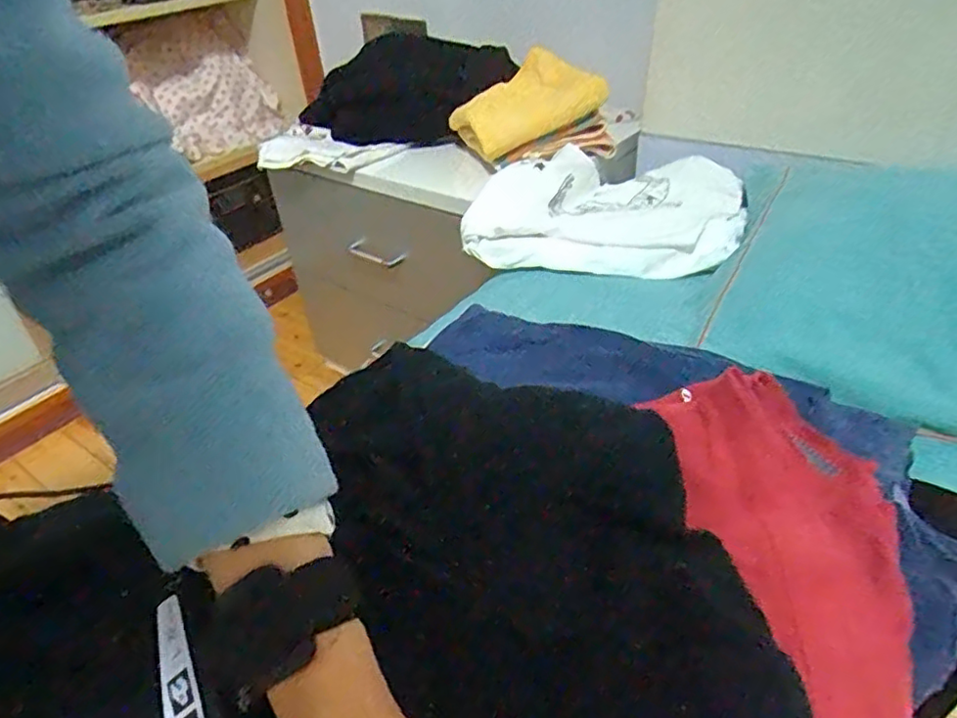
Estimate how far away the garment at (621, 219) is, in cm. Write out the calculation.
Edges: (471, 202), (747, 222)
True span ≈ 34.0 cm
Span in pixels = sqrt((747 - 471)^2 + (222 - 202)^2) = 277 px
Focal length ≈ 630 px
Distance = focal length * true span / span in pixels = 630 * 34.0 / 277 = 77.3 cm
